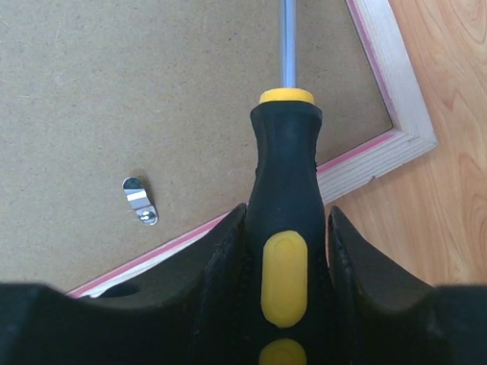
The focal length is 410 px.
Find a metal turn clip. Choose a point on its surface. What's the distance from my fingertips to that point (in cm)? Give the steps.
Where the fingertips would meet: at (288, 214), depth ≈ 14.9 cm
Metal turn clip: at (132, 185), depth ≈ 16.6 cm
Ahead = object depth - fingertip depth = 16.6 - 14.9 = 1.7 cm
Right of the fingertips ≈ -6.4 cm
Down from the fingertips ≈ -0.9 cm
Distance = sqrt(ahead^2 + right^2 + down^2) = sqrt(1.7^2 + (-6.4)^2 + (-0.9)^2) = 6.7 cm
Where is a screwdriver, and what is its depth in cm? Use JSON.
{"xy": [284, 316], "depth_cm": 10.0}
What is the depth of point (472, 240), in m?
0.225
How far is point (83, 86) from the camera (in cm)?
15.6
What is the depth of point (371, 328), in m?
0.062
